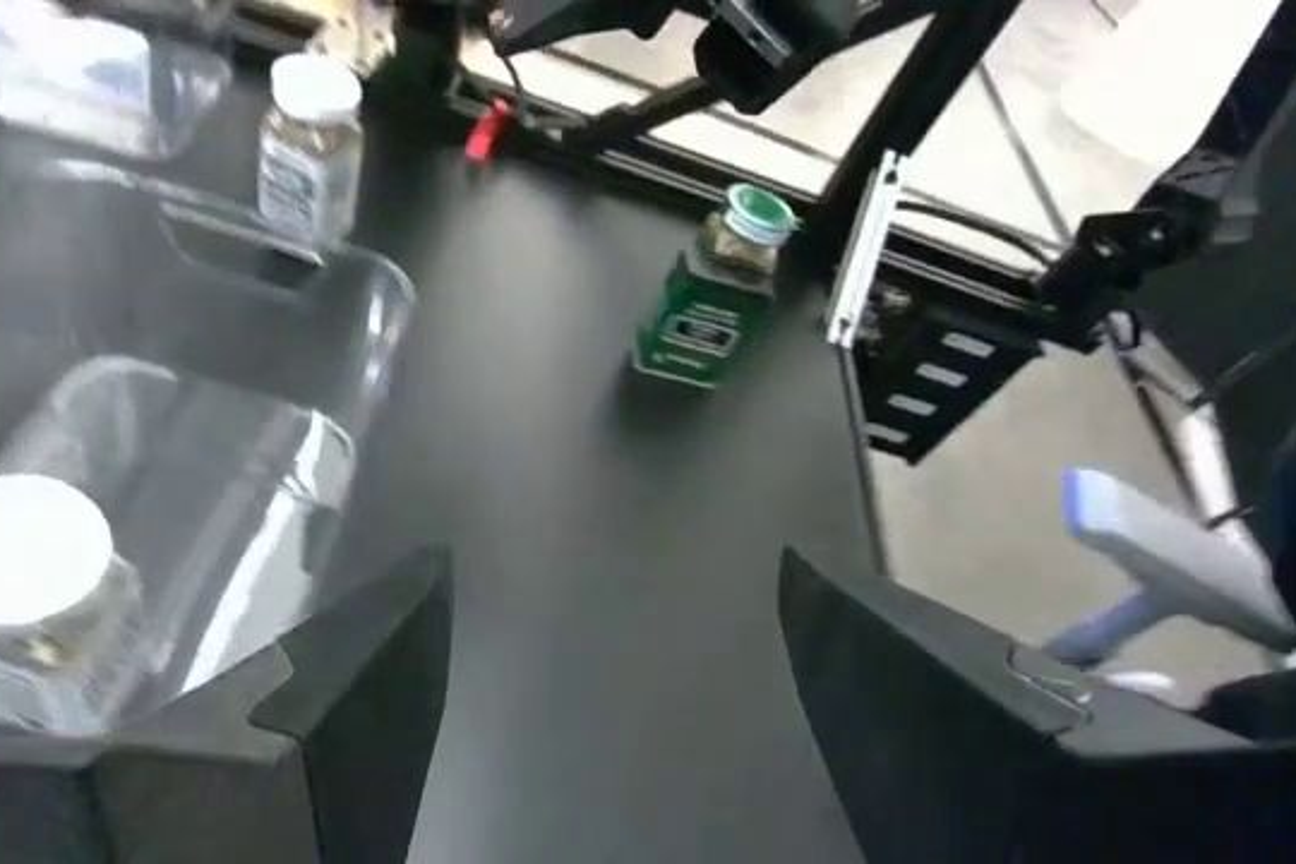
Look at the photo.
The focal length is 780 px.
Sweeping your eyes across the image from right to left, which do you reach first, the green-lidded spice jar at <704, 320> or the white-lidded jar at <310, 130>? -> The green-lidded spice jar.
If the green-lidded spice jar at <704, 320>'s image x-coordinate (increasing rightward) were mistakenly reported using the white-lidded jar at <310, 130>'s, would the value be too small or too large? -> Too small.
